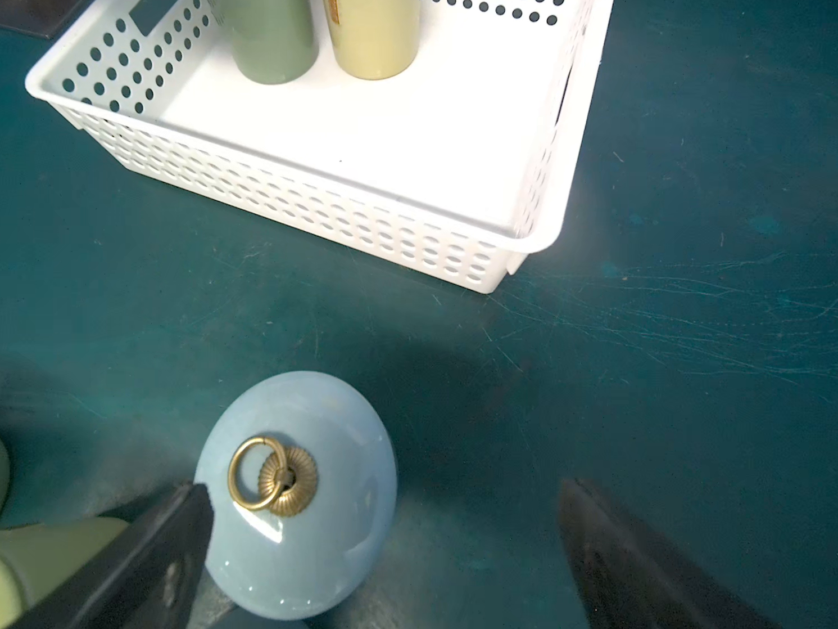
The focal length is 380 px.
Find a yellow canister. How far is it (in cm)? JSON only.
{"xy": [371, 5], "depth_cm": 28.1}
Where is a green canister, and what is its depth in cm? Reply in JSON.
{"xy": [262, 14], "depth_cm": 29.0}
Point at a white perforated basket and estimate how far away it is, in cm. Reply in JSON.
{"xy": [420, 166], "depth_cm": 30.9}
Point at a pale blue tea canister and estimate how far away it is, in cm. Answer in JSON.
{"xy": [296, 467], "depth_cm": 14.3}
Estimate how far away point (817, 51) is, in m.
0.33
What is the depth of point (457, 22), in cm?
35.0
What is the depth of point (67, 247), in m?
0.30
